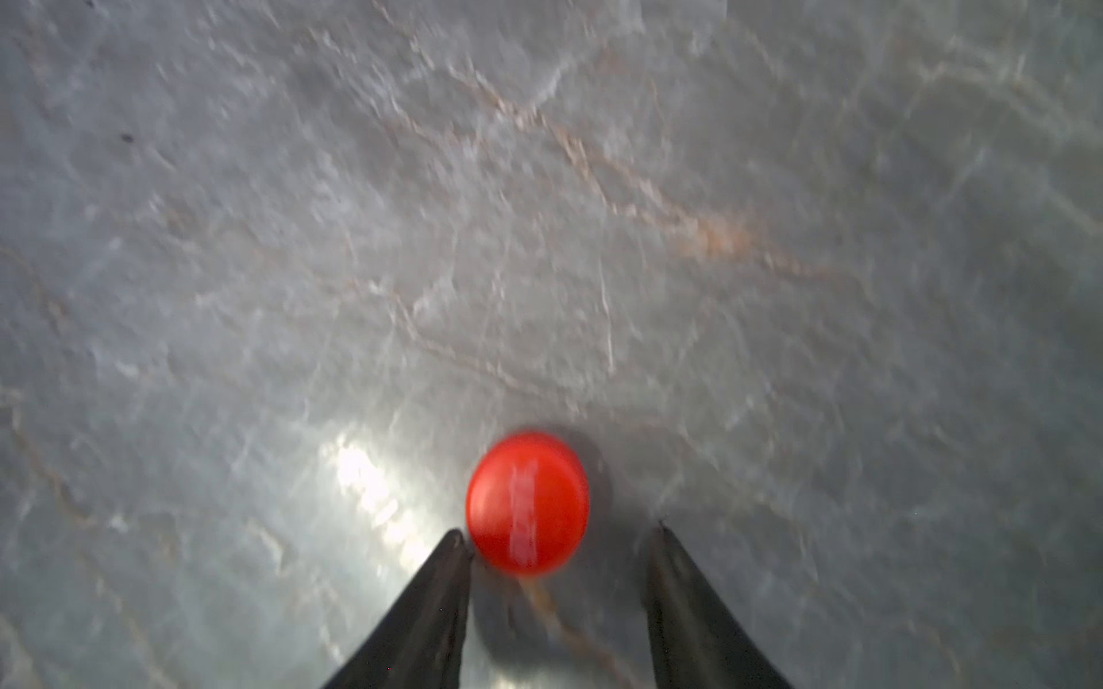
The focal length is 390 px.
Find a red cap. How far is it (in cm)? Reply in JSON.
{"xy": [530, 486], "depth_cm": 8.7}
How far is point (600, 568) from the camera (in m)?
0.096
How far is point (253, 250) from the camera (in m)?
0.110
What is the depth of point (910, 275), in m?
0.100
